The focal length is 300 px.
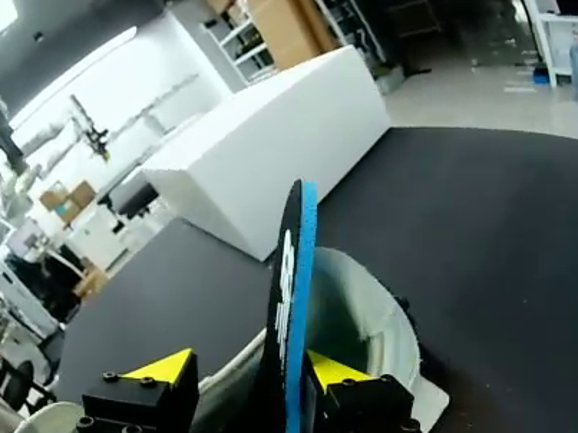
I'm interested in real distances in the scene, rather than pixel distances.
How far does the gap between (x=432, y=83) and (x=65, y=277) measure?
502.6 centimetres

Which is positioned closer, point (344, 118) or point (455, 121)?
point (344, 118)

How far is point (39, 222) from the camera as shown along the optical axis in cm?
320.8

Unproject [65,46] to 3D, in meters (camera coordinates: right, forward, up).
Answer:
(-3.252, 3.164, 2.747)

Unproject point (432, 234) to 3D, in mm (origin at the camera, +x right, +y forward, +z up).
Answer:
(130, 253, -14)

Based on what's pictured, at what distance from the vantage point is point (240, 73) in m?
4.658

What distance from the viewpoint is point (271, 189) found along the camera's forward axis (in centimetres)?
34.0

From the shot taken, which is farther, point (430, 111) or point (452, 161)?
point (430, 111)

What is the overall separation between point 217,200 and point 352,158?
0.203 metres

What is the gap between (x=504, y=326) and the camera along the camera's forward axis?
0.155 m

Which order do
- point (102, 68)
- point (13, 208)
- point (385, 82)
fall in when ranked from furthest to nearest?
point (102, 68) → point (385, 82) → point (13, 208)

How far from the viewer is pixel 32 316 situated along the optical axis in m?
1.416

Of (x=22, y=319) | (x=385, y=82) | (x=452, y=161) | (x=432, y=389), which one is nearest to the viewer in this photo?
(x=432, y=389)

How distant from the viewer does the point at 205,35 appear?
169.01 inches

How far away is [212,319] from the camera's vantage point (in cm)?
31.2

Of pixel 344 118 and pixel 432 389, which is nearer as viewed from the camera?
pixel 432 389

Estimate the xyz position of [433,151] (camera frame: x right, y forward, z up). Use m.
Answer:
(0.186, 0.351, 0.085)

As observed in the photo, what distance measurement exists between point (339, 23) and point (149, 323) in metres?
3.340

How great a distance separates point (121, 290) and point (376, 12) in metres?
3.607

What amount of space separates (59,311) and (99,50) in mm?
3842

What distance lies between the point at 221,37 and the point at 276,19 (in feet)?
6.527

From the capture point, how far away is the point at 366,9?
268.5 centimetres

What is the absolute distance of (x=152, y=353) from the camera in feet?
1.022
